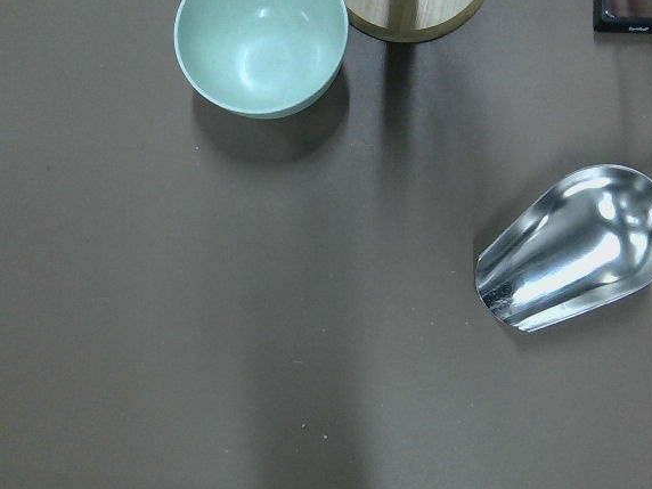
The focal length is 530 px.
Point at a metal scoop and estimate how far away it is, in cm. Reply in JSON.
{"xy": [576, 247], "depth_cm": 39.6}
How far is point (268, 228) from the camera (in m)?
0.438
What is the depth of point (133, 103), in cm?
45.8
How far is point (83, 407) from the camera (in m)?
0.427
